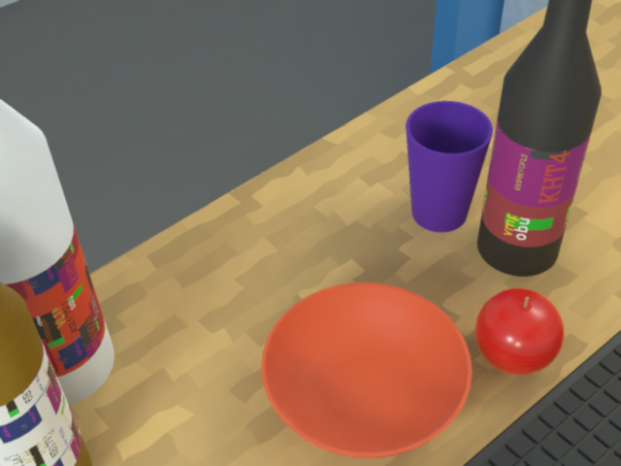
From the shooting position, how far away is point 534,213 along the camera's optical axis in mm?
728

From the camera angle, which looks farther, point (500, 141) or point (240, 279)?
point (240, 279)

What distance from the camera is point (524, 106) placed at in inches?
26.00

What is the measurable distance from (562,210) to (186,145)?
5.323 feet

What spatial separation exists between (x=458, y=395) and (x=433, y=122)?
0.885 ft

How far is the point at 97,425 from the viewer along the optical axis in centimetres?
69.1

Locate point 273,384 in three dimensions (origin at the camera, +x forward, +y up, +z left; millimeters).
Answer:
(675, -119, 29)

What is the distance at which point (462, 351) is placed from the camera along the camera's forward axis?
68.2 centimetres

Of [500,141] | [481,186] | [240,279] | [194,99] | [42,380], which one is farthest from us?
[194,99]

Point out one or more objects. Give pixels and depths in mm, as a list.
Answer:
- bowl (366, 370): 716 mm

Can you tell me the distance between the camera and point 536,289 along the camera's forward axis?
0.776 meters

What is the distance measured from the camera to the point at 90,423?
0.693 meters

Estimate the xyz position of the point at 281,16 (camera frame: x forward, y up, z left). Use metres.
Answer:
(2.661, 0.667, 0.088)

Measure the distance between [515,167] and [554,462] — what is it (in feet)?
0.765

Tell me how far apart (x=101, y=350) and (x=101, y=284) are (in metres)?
0.107

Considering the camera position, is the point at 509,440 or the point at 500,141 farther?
the point at 500,141

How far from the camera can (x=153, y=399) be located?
707 mm

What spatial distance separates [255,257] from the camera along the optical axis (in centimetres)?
81.2
